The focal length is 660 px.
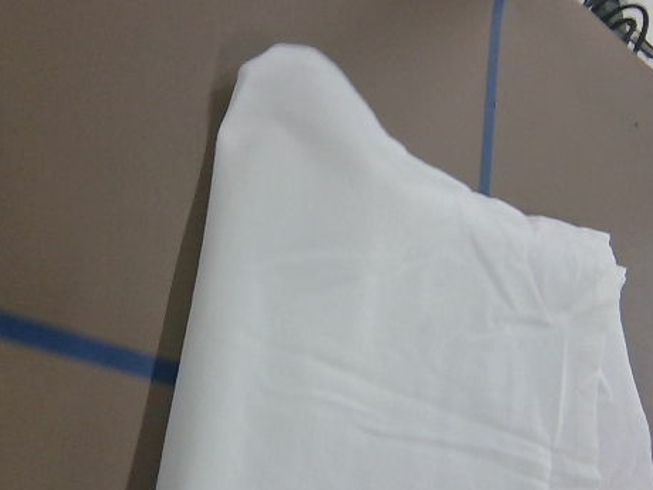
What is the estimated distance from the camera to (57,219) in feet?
0.81

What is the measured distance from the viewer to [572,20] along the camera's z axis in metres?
0.55

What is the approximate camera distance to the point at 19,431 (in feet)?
0.72

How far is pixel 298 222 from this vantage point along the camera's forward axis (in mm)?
317

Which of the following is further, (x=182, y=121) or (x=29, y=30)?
(x=182, y=121)

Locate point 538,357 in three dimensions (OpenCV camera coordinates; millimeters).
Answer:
(131, 69, 410)

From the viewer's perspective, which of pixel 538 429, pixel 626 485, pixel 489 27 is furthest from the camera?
pixel 489 27

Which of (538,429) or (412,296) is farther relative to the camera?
(538,429)

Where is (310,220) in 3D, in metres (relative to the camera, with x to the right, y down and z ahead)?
(-0.008, -0.012, 0.322)

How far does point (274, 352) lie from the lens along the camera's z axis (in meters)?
0.29

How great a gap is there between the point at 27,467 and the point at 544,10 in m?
0.48

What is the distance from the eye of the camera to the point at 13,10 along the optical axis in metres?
0.26

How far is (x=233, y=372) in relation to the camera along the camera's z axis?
27.2 centimetres

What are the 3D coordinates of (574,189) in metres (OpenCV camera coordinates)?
(0.177, -0.039, 0.484)

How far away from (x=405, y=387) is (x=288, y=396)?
7.3cm

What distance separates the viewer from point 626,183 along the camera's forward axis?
537 millimetres

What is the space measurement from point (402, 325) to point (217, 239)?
0.11 m

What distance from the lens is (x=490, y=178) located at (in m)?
0.42

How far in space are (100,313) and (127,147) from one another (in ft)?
0.23

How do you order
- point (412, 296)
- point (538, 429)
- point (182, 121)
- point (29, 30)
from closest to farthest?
point (29, 30), point (182, 121), point (412, 296), point (538, 429)

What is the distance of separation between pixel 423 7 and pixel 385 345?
223 millimetres

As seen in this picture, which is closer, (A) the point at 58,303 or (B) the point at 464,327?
(A) the point at 58,303

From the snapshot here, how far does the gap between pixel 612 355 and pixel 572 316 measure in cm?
4.9
